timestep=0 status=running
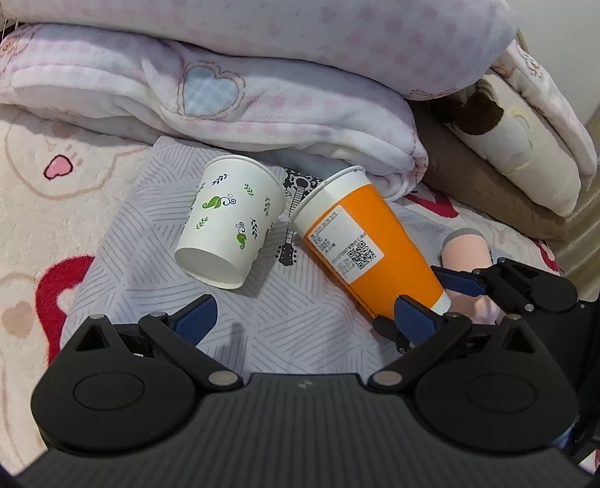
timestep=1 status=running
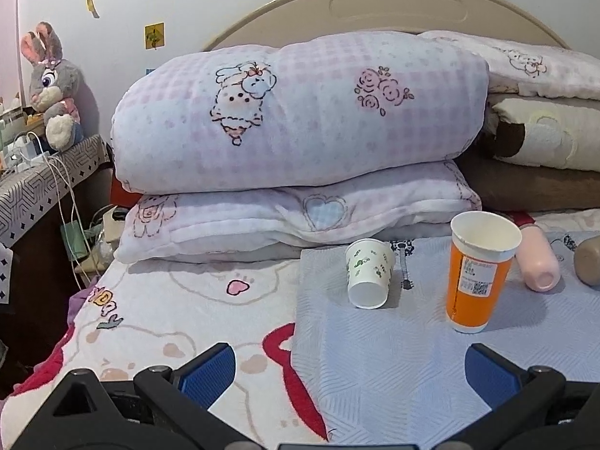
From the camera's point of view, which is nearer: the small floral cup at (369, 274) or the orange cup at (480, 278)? The orange cup
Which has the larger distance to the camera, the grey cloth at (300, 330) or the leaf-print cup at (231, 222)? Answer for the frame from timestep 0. The grey cloth
